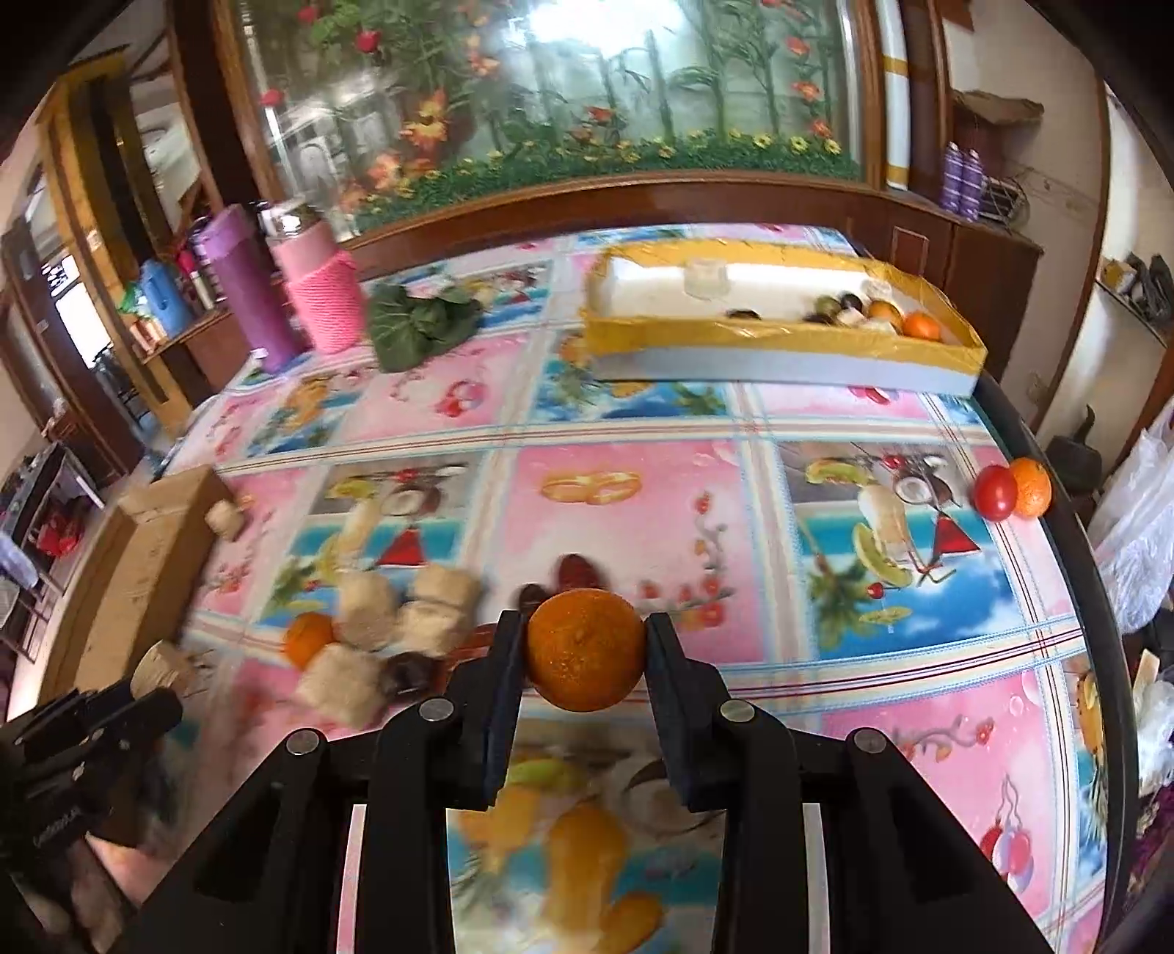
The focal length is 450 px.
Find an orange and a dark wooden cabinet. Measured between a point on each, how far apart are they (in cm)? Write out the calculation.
Orange: at (585, 650), depth ≈ 10.1 cm
Dark wooden cabinet: at (661, 210), depth ≈ 98.4 cm
Gap in the image plane ≈ 83.7 cm
Depth gap = 98.4 - 10.1 = 88.3 cm
Total distance = √(gap in the image plane² + depth gap²) = √(83.7² + 88.3²) = 121.7 cm
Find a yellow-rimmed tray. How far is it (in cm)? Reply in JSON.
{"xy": [771, 351], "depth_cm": 24.6}
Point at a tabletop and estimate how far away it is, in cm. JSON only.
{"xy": [624, 507], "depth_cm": 22.3}
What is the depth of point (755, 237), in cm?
40.0
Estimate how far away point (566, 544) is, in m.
0.21
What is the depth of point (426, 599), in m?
0.18
